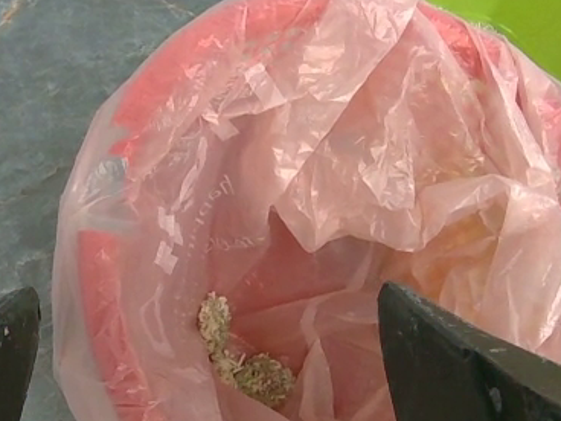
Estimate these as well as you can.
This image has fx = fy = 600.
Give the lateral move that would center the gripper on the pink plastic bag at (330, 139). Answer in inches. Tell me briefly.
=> It comes to 2.3 in to the right.
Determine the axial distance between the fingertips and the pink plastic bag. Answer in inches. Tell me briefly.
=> Still 5.4 in.
